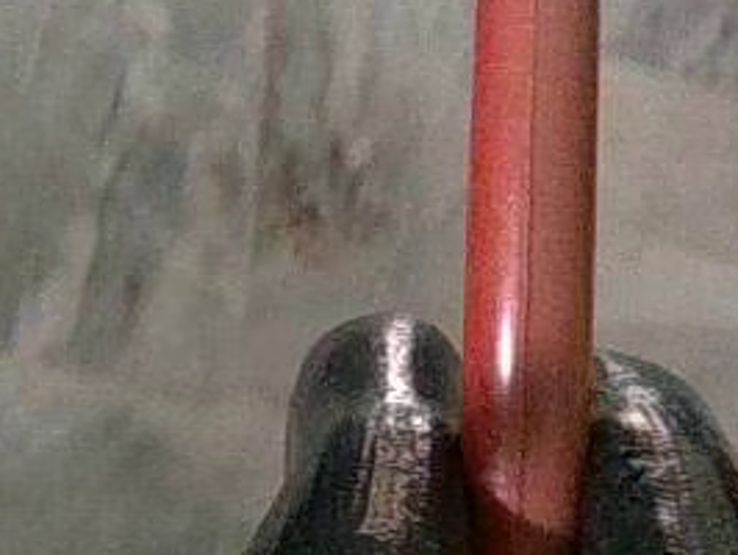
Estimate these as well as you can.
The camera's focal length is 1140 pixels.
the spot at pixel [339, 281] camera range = 104.4 centimeters.
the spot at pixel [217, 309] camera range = 105.8 centimeters.
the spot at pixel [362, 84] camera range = 122.4 centimeters.
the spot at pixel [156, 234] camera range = 114.5 centimeters.
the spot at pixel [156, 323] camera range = 106.4 centimeters.
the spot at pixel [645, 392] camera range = 7.9 centimeters.
